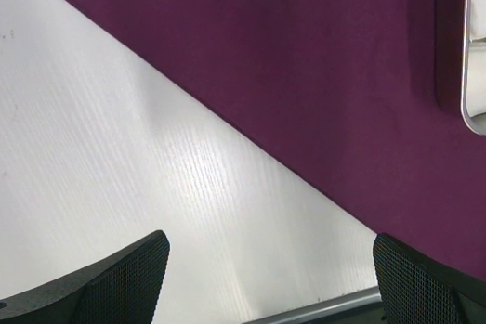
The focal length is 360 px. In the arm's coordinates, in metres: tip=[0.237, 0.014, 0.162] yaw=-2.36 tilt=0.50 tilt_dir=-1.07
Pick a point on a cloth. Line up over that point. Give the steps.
Cloth: pixel (313, 58)
Going straight down, the gripper lands at: (243, 146)
Offset right in the image ~ 0.055 m
Offset up in the image ~ 0.067 m
Image right, in the arm's axes = (cos(yaw), sin(yaw)) = (cos(-2.36), sin(-2.36)) = (-0.710, -0.704)
Image up, in the arm's axes = (-sin(yaw), cos(yaw)) = (0.704, -0.710)
Move = offset right * image right + offset up * image up = 0.055 * (-0.710, -0.704) + 0.067 * (0.704, -0.710) = (0.008, -0.086) m
Target = tip + move = (0.237, 0.014) + (0.008, -0.086) = (0.245, -0.072) m
Length of the move = sqrt(0.008**2 + (-0.086)**2) = 0.086 m
Lined up to begin with (within 0.02 m)? 0.086 >= 0.02, so no
